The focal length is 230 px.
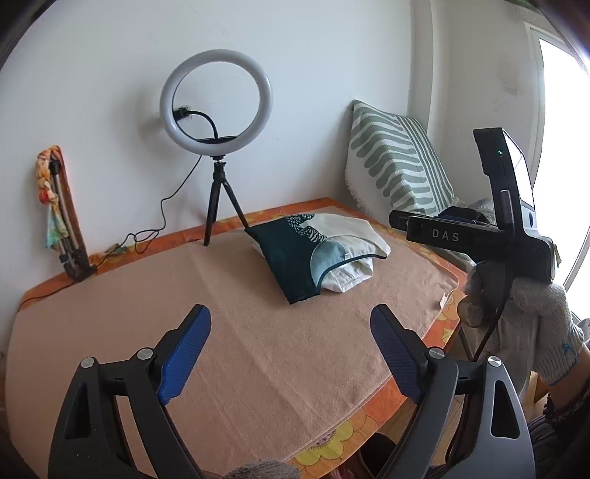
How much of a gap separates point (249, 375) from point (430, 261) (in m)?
0.528

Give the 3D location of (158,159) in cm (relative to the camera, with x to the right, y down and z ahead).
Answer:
(-32.9, -21.0, 46.8)

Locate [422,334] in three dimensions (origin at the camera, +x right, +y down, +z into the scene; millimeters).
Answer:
(238, 163, 334)

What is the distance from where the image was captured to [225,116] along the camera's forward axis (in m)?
0.513

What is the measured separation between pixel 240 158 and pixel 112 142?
369mm

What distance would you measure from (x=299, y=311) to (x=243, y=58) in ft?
1.637

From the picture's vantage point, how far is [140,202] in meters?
0.489

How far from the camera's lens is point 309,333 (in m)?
0.340

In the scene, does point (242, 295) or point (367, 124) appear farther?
point (367, 124)

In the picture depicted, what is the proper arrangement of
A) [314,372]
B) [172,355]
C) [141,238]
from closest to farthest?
[172,355]
[314,372]
[141,238]

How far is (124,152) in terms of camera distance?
40.0 centimetres

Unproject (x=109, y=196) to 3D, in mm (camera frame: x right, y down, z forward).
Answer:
(-451, -118, 424)

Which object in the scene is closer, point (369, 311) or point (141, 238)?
point (369, 311)

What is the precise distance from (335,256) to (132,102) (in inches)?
23.13

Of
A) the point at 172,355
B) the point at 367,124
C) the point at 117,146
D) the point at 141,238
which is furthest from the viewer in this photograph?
the point at 367,124

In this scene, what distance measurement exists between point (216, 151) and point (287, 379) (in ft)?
1.523

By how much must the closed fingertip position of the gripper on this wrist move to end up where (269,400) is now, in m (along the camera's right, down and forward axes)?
(-0.027, 0.165, 0.108)

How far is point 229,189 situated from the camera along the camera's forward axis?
537 millimetres

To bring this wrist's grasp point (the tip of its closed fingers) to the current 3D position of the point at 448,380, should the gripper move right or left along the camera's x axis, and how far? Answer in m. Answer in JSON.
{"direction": "right", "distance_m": 0.055}

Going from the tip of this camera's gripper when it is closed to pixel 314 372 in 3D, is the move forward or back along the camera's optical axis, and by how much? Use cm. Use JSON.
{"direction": "forward", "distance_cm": 14.9}

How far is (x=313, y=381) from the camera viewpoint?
0.877 feet

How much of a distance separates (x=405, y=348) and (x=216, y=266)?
44.5cm

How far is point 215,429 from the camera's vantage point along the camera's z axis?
194mm

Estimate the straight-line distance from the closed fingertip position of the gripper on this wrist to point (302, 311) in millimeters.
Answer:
263

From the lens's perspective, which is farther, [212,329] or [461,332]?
[461,332]

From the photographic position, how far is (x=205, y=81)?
42.7 centimetres

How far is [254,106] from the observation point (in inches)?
21.36
